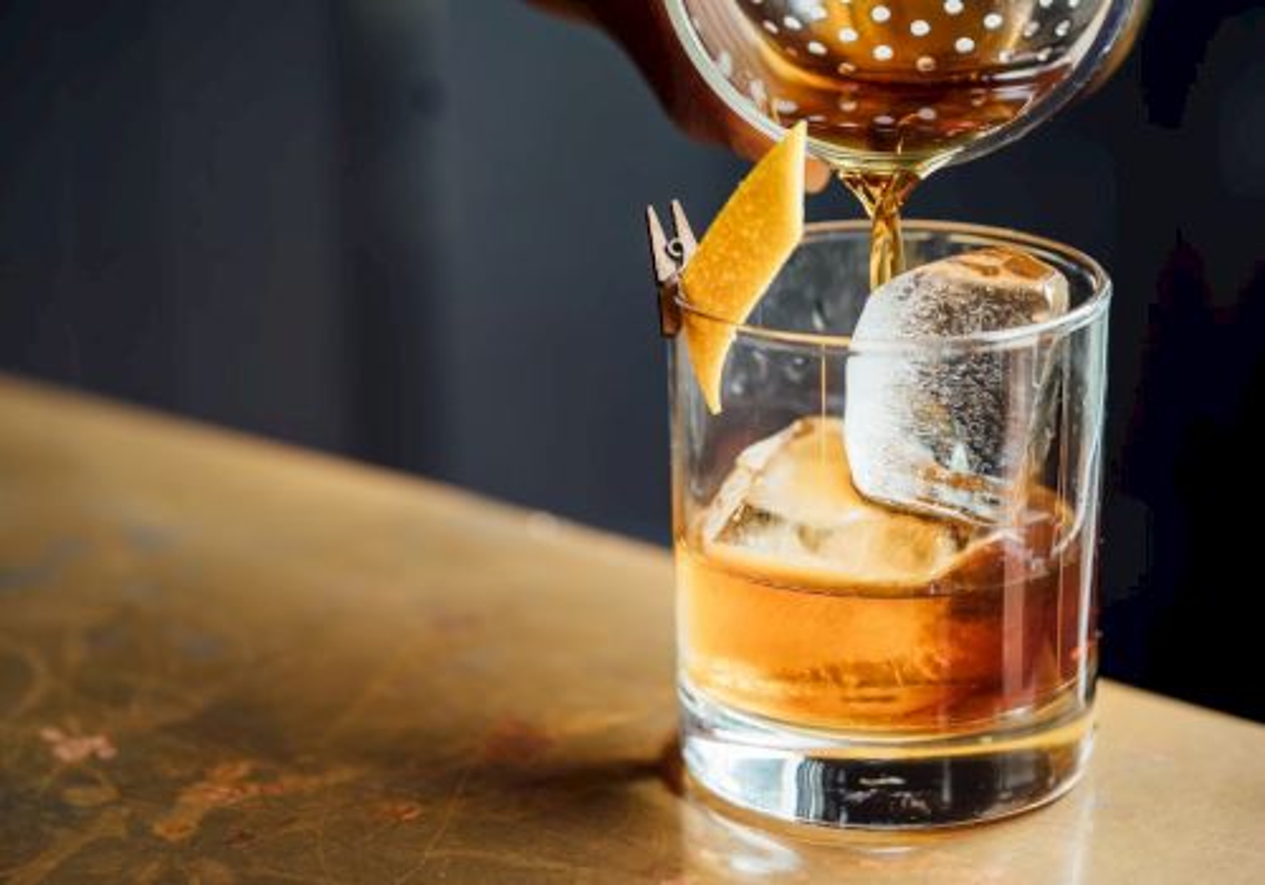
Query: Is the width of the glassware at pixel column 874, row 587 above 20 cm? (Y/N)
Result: N
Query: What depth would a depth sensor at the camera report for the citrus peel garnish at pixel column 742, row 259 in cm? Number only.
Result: 62.0
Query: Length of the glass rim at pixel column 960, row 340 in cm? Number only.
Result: 7.9
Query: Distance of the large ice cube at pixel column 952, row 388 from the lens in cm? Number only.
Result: 59.9
